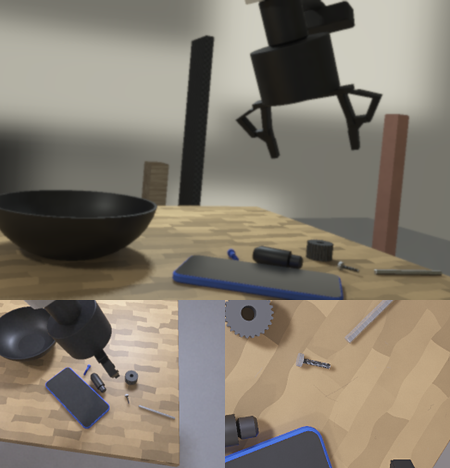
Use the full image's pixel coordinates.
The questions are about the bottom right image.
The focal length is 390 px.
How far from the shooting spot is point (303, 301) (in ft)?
0.889

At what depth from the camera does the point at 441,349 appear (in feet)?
1.001

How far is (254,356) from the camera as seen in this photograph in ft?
0.872

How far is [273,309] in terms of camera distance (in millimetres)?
266

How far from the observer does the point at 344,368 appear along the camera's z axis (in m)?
0.285

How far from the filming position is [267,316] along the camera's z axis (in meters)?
0.246

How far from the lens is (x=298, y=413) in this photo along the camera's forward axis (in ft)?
0.917

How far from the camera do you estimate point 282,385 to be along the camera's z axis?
0.898ft
